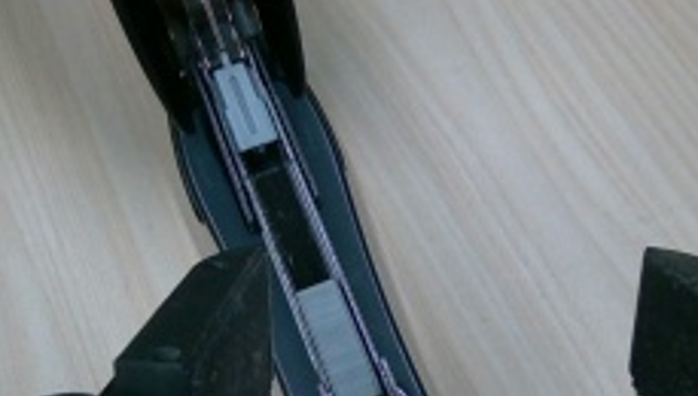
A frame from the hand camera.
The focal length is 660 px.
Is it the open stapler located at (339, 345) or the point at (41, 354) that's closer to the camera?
Comparing how far the open stapler located at (339, 345) and the point at (41, 354) are from the camera, the nearer is the open stapler located at (339, 345).
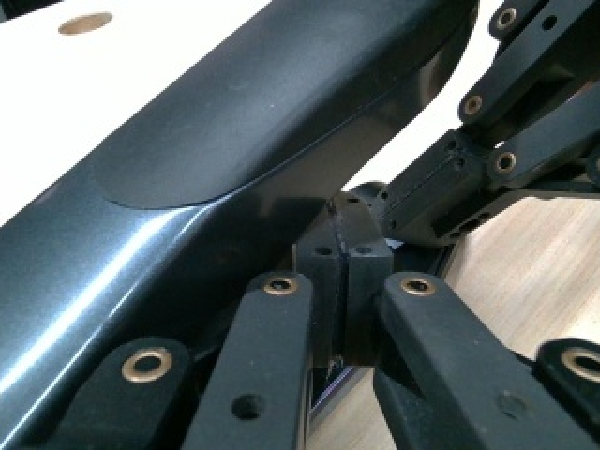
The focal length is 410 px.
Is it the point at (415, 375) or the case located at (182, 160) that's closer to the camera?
Comparing how far the point at (415, 375) and the case located at (182, 160) are from the camera, the nearer is the point at (415, 375).
